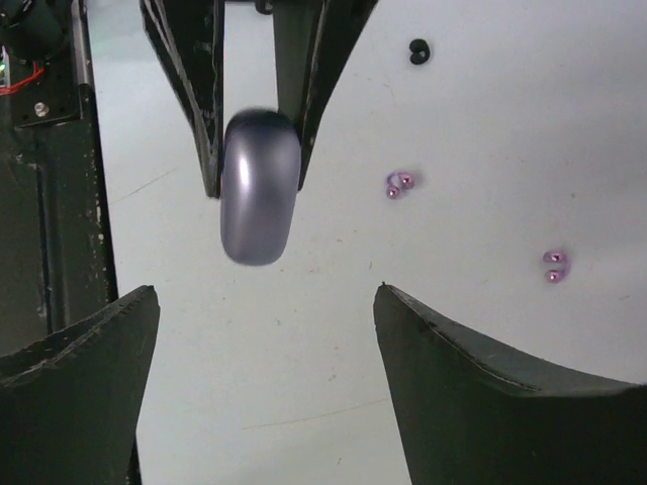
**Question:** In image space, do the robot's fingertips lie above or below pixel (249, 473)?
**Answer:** In the frame, the robot's fingertips are above pixel (249, 473).

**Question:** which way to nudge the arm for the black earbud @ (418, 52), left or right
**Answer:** Right, I think.

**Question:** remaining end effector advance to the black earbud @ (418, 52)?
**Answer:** 36.8cm in the pointing direction.

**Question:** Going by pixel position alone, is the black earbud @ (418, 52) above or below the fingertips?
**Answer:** In the photo, the black earbud @ (418, 52) is above the fingertips.

